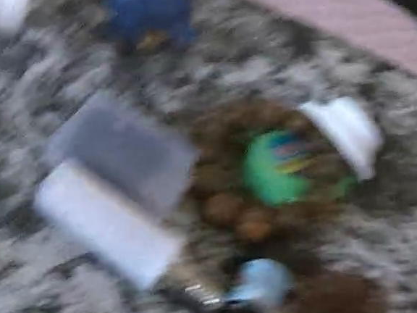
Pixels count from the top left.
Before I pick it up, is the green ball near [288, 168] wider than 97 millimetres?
No
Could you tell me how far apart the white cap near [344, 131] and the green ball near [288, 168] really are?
51 millimetres
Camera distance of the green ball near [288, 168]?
284 millimetres
